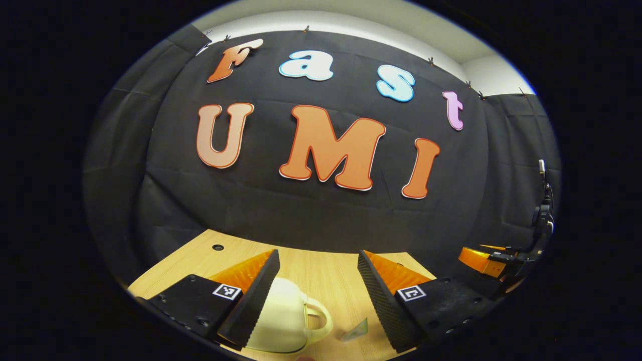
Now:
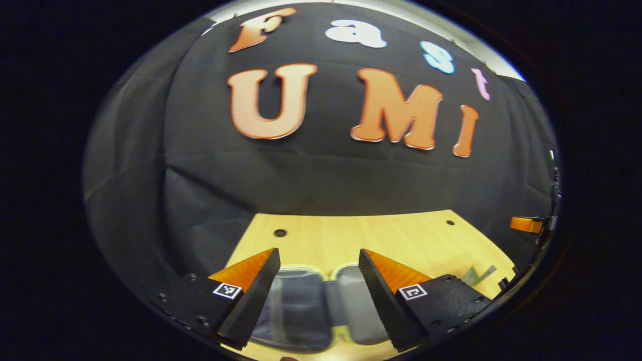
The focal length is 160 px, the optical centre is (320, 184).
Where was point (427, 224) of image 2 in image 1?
hidden
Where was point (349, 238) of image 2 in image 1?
hidden
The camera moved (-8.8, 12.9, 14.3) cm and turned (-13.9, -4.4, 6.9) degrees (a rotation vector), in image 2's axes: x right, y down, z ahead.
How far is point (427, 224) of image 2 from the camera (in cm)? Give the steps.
In image 1: hidden, so can't triangulate
Depth ≈ 63.1 cm
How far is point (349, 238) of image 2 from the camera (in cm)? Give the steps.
In image 1: hidden, so can't triangulate
Depth ≈ 57.0 cm
